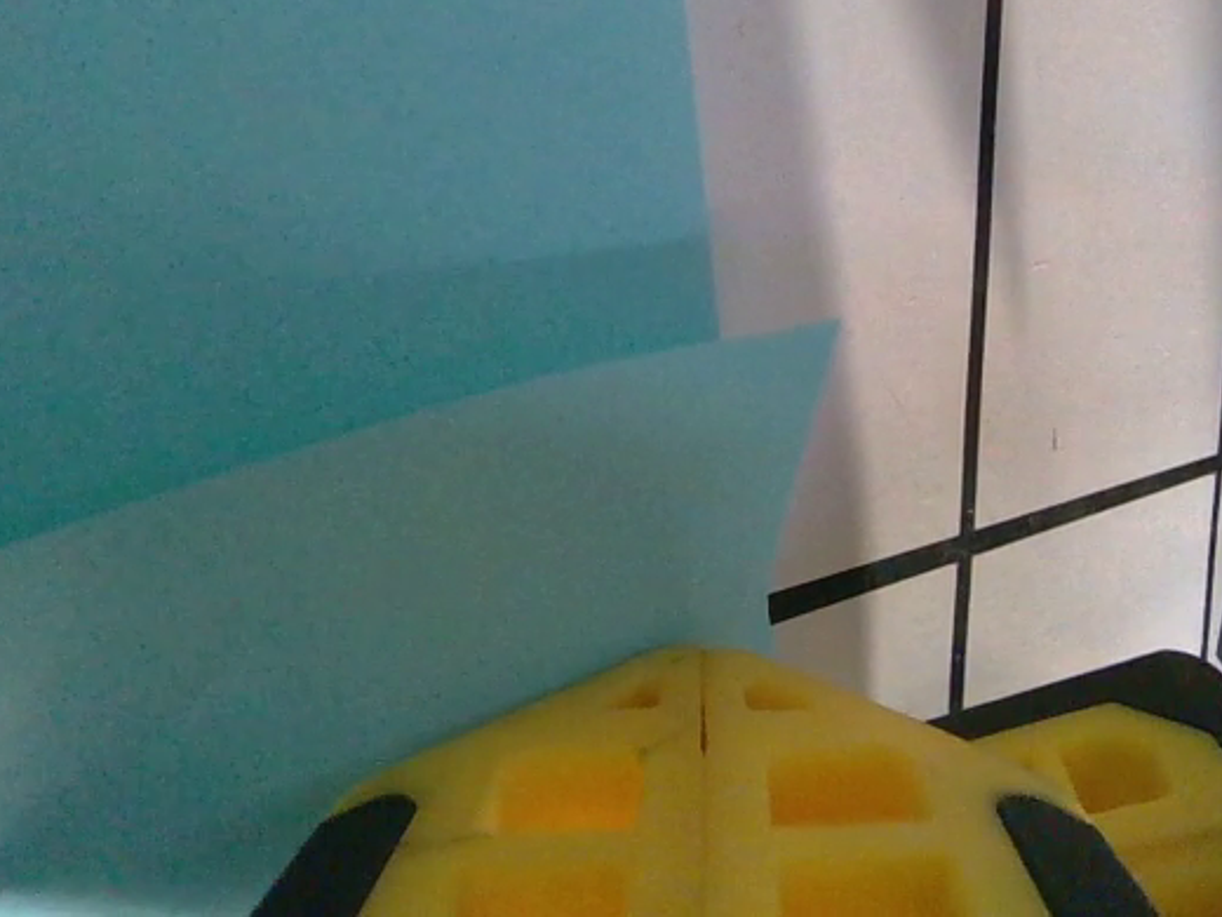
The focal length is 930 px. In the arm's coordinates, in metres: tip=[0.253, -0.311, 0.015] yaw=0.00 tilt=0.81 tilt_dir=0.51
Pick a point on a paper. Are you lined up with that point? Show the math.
Paper: pixel (309, 259)
Where the gripper would land, going straight down: (648, 675)
Gap right in the picture ~ -0.034 m
Gap up in the picture ~ 0.044 m
Picture right, in the arm's axes = (cos(yaw), sin(yaw)) = (cos(0.00), sin(0.00)) = (1.000, 0.000)
Picture up, in the arm's axes = (-sin(yaw), cos(yaw)) = (0.000, 1.000)
Move = gap right * picture right + gap up * picture up = -0.034 * (1.000, 0.000) + 0.044 * (0.000, 1.000) = (-0.034, 0.044) m
New position = tip + move = (0.253, -0.311) + (-0.034, 0.044) = (0.219, -0.267) m
Distance to move = sqrt((-0.034)**2 + 0.044**2) = 0.056 m
Lined up (within 0.02 m)? 0.056 >= 0.02, so no
